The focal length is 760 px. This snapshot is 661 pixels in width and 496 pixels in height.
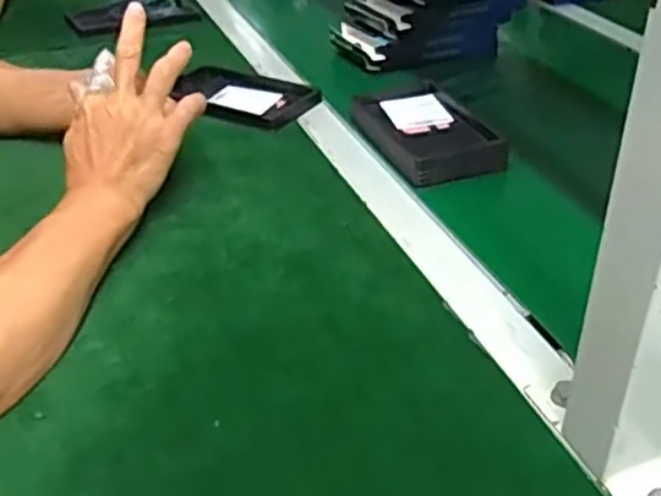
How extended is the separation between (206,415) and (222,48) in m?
0.747

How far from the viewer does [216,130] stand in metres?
0.768

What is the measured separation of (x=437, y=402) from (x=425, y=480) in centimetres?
5.9

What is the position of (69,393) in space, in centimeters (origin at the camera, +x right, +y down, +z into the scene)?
(-15.5, 8.8, 45.5)

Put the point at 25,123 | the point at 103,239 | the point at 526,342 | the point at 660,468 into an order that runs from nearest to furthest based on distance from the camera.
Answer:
the point at 660,468, the point at 526,342, the point at 103,239, the point at 25,123

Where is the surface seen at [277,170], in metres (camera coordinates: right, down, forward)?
(-0.047, -0.068, 0.694)

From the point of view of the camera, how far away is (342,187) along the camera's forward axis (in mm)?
654

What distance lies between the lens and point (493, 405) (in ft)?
1.411

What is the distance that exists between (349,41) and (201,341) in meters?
0.540

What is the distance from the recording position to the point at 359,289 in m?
0.533

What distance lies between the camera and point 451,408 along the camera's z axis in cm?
43.0

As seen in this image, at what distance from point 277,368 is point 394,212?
212 mm

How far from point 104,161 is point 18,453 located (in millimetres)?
236

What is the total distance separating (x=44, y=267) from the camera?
1.600ft

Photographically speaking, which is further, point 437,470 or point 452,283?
point 452,283

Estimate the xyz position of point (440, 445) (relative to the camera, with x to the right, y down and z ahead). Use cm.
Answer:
(6.0, 10.9, 40.6)

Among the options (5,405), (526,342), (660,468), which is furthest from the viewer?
(526,342)

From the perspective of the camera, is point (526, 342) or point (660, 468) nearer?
point (660, 468)

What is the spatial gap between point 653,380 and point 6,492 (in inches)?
12.95

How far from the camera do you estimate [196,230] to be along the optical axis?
2.003 ft

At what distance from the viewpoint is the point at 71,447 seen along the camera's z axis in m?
0.414

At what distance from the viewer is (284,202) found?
64.6 cm

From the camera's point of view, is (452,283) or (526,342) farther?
(452,283)
